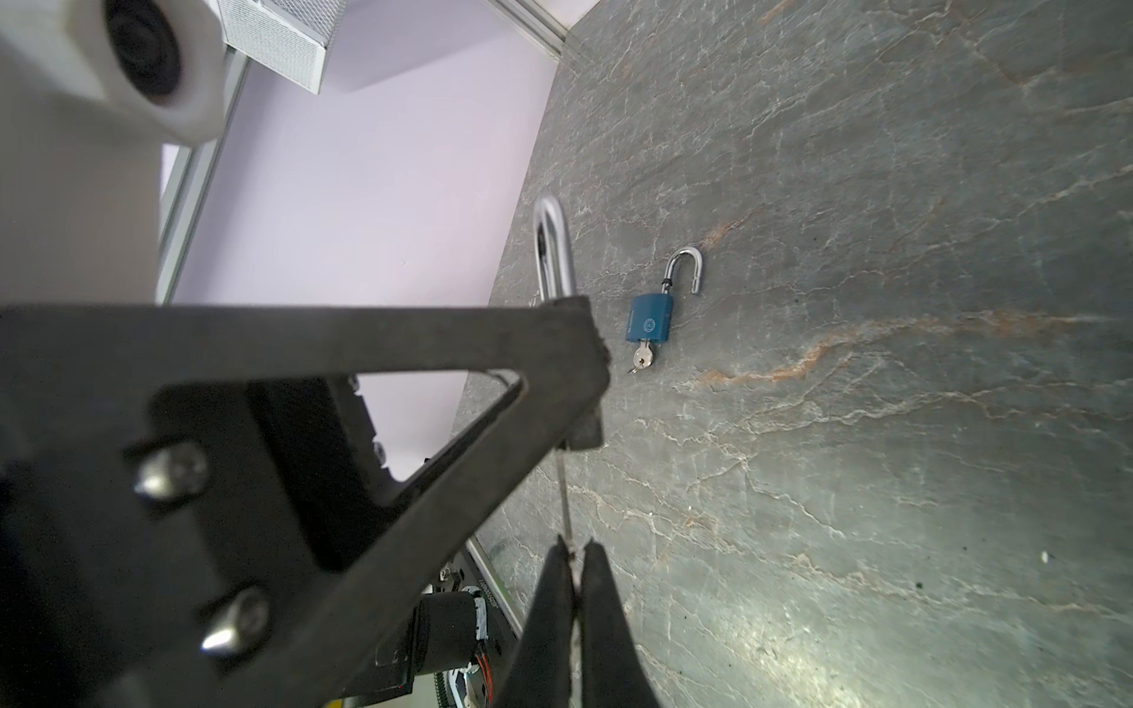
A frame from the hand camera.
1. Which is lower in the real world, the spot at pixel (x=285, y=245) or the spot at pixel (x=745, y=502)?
spot at pixel (x=745, y=502)
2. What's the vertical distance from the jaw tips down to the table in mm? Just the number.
162
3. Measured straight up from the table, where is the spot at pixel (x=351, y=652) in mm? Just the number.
209
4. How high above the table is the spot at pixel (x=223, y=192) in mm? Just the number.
350
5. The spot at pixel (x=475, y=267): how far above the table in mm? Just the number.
22
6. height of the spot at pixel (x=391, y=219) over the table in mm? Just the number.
161
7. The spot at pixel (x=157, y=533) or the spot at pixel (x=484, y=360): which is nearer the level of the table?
spot at pixel (x=484, y=360)
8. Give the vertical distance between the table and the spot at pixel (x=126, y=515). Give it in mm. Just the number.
238
